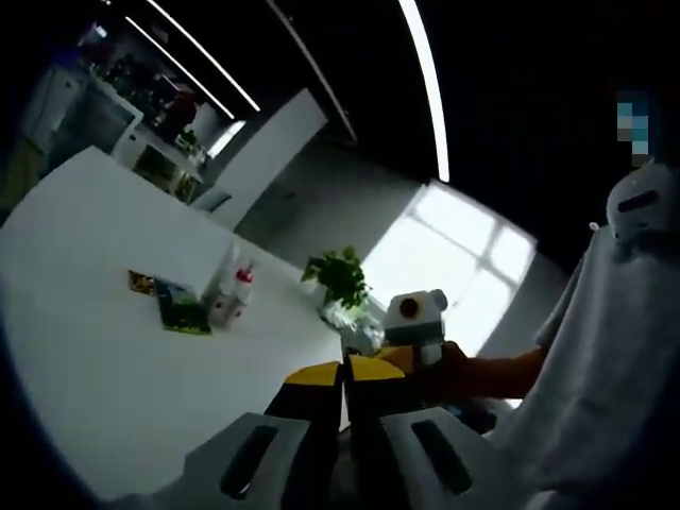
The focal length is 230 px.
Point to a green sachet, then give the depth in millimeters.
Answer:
(181,310), 359 millimeters

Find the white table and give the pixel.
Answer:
(96, 361)

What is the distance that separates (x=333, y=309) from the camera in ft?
3.86

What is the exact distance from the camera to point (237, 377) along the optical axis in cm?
33.7

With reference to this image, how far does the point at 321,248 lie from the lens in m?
3.07

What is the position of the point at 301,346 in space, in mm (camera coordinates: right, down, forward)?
(-133, 287, 650)

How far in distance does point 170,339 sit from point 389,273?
257.1 cm

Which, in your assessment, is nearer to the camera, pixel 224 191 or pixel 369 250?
pixel 224 191

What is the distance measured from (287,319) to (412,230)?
2350 mm

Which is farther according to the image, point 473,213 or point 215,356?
point 473,213

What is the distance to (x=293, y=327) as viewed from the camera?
742mm

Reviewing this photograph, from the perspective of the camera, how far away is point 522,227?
2166 millimetres

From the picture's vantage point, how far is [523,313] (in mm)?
1877

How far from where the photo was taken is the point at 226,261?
1.386 feet

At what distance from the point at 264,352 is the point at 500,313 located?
2.50 meters

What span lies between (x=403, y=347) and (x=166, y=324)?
390mm

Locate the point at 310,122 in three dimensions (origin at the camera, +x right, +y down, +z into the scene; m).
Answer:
(-0.476, -1.883, 2.817)

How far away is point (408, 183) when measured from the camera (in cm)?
297.9

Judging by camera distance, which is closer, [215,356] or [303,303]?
[215,356]
